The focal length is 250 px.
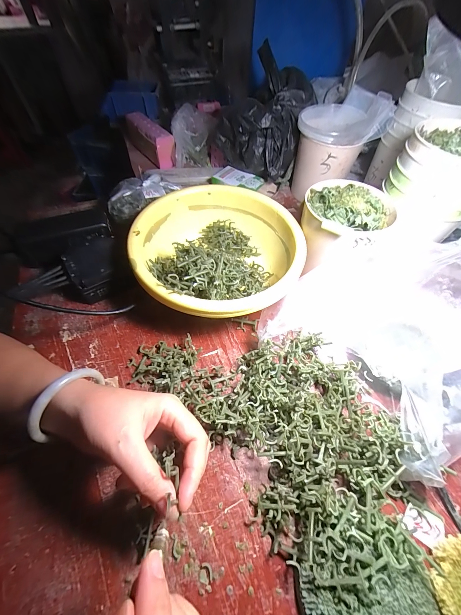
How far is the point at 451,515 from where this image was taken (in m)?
0.243

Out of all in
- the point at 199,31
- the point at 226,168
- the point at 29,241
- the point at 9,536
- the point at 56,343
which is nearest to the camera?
the point at 9,536

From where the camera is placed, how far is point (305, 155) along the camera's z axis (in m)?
0.465

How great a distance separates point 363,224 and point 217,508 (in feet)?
1.109

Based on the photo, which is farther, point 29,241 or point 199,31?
point 199,31

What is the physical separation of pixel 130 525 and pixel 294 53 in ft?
2.969

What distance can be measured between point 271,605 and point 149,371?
0.764 ft

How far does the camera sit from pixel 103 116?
0.770 metres

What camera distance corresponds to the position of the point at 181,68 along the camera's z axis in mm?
658

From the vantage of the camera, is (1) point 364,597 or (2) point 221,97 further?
(2) point 221,97

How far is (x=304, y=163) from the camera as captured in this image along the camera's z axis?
484 mm

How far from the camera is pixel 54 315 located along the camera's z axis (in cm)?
35.3

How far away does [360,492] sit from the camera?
23.6cm

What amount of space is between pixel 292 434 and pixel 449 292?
241mm

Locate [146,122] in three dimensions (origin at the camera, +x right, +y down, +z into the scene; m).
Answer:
(-0.213, -0.466, 0.620)

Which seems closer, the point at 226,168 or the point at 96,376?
the point at 96,376

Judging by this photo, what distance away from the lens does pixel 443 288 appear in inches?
11.62

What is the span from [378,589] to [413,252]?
12.87 inches

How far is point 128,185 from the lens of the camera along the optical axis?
1.377ft

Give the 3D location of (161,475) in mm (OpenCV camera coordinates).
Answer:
(-53, 127, 192)

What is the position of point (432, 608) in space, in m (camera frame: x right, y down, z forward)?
(0.155, 0.232, 0.200)

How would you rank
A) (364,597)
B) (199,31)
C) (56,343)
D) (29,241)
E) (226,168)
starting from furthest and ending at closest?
(199,31), (226,168), (29,241), (56,343), (364,597)

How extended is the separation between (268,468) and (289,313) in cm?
16.7
